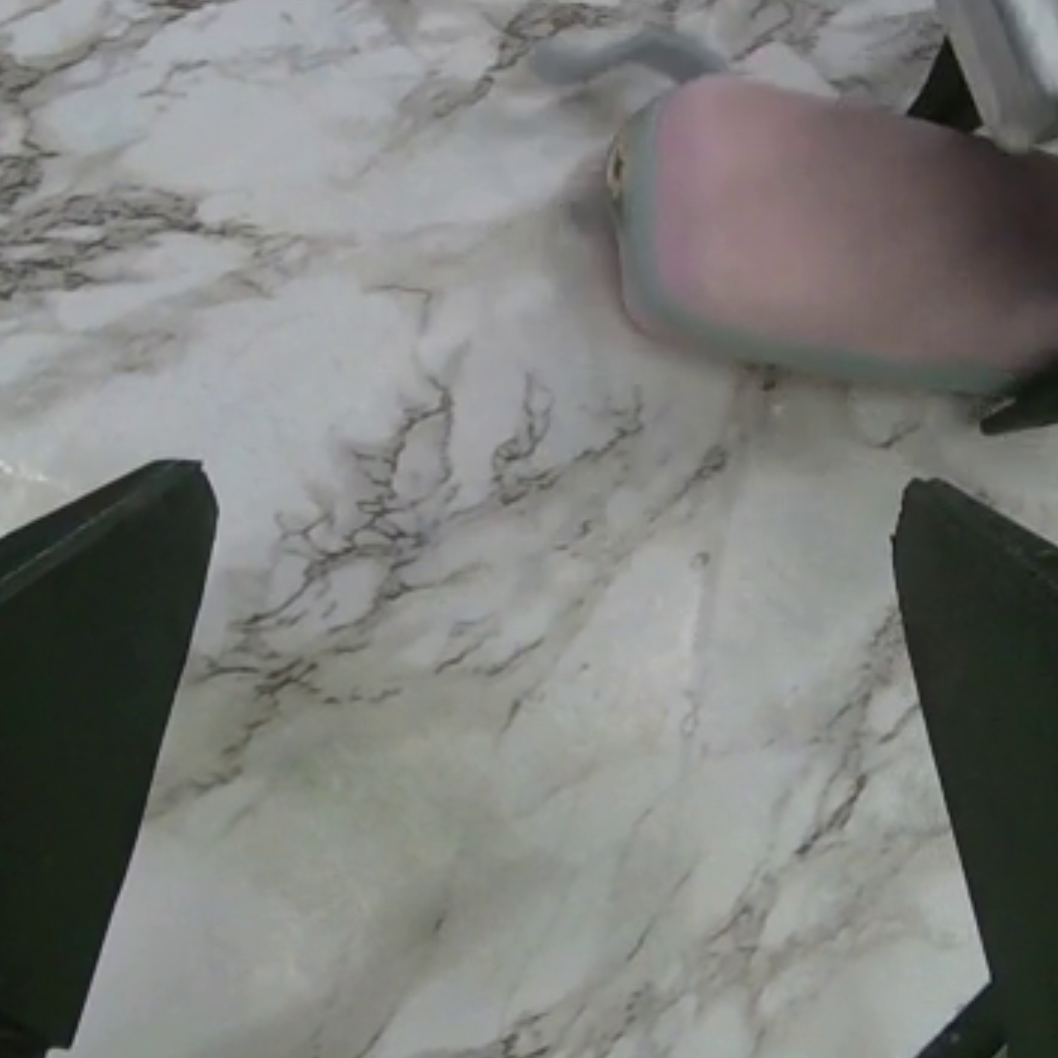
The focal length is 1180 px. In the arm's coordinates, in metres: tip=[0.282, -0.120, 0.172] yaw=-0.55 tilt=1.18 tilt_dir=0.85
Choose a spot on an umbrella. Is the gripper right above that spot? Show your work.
Umbrella: pixel (885, 244)
Going straight down, the gripper lands at: (326, 597)
Offset right in the image ≈ 0.134 m
Offset up in the image ≈ 0.091 m
Image right, in the arm's axes = (cos(yaw), sin(yaw)) = (cos(-0.55), sin(-0.55)) = (0.853, -0.523)
Image up, in the arm's axes = (-sin(yaw), cos(yaw)) = (0.523, 0.853)
Move = offset right × image right + offset up × image up = 0.134 × (0.853, -0.523) + 0.091 × (0.523, 0.853) = (0.162, 0.008) m
Goal = tip + move = (0.282, -0.120) + (0.162, 0.008) = (0.444, -0.112) m
Distance to move = √(0.162² + 0.008²) = 0.162 m
Lined up (within 0.02 m)? 0.162 ≥ 0.02, so no
